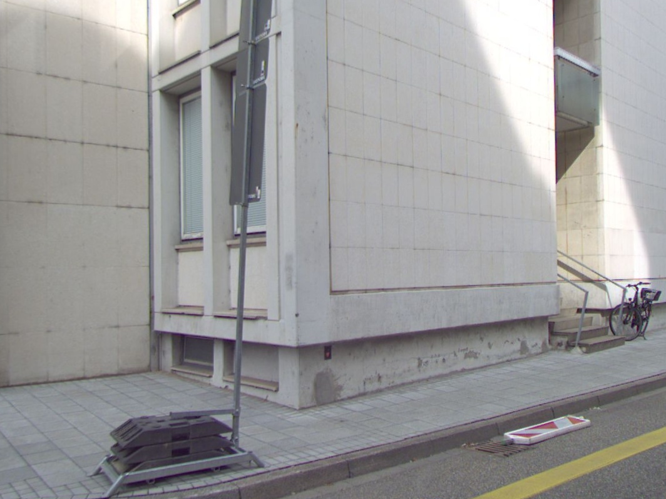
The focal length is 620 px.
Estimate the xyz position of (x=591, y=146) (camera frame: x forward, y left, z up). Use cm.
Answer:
(1225, -505, 194)

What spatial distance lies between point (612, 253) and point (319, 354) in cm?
769

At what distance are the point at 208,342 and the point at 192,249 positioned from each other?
124cm

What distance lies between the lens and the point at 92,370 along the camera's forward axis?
8.18 m

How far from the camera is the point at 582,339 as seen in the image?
34.4 ft

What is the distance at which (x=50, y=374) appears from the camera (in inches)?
310

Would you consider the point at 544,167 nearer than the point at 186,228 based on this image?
No

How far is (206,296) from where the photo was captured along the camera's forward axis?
7640mm

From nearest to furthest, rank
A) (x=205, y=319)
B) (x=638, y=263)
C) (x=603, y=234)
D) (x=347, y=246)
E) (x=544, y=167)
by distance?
(x=347, y=246)
(x=205, y=319)
(x=544, y=167)
(x=603, y=234)
(x=638, y=263)

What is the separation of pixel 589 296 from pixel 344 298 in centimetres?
718

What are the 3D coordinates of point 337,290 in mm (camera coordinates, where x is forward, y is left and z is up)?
(6911, -53, -443)

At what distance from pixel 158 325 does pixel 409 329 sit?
3.51m

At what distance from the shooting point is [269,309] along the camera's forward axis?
268 inches

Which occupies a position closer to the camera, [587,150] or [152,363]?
[152,363]

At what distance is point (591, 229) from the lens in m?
12.2

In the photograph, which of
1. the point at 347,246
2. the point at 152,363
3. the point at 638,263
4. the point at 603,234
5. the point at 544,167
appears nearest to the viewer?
the point at 347,246

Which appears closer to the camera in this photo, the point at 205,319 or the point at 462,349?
the point at 205,319

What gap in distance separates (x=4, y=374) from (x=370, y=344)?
4508 millimetres

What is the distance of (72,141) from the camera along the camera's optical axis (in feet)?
26.8

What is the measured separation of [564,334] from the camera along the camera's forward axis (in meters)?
10.7

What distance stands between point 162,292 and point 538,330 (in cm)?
603

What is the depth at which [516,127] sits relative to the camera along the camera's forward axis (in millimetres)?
9713

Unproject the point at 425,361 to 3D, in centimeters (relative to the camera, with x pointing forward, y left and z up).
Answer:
(815, -122, -142)
